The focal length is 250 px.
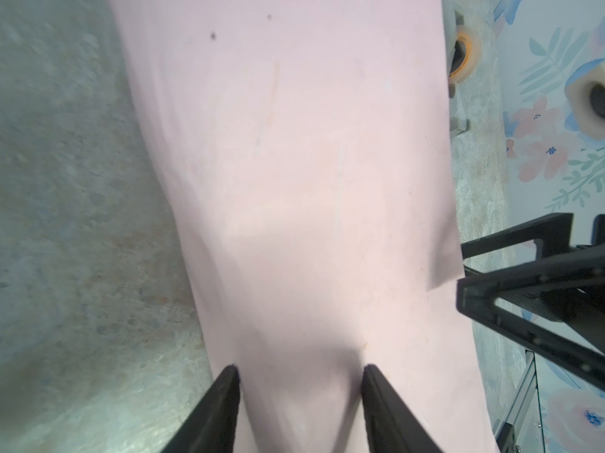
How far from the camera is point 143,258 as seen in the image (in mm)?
118

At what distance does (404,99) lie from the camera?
0.092m

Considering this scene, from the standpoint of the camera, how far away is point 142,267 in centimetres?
11.7

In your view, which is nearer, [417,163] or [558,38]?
[417,163]

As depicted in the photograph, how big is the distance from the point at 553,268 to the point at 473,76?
41.9 centimetres

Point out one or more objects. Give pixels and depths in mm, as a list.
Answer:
- pink paper (319, 176): 71 mm
- small orange-rimmed roll (464, 51): 239 mm

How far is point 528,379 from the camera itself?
52.0 cm

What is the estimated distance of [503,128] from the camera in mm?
489

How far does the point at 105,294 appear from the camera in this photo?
0.108 m

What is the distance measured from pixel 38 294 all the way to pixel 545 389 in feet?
2.720

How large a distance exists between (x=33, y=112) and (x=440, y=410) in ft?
0.735

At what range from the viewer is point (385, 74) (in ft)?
0.278

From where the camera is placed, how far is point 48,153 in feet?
0.331

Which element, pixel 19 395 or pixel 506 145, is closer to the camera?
pixel 19 395

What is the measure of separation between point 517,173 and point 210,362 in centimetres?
65.9

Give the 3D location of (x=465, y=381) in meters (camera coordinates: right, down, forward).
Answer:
(0.097, 0.086, 0.149)

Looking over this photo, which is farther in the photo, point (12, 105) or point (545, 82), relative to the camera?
point (545, 82)

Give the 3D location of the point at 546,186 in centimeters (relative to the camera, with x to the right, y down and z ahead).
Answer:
(47.9, -7.3, 50.1)
